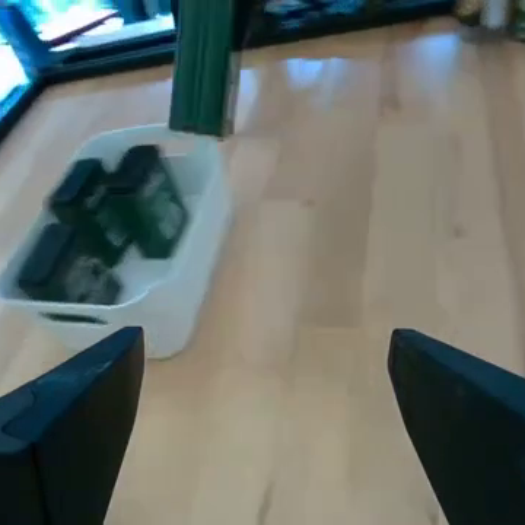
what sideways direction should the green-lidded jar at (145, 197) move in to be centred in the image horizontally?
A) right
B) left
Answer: A
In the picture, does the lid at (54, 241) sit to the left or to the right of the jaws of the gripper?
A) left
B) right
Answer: A
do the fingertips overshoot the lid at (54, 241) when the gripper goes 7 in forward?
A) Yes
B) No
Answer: B
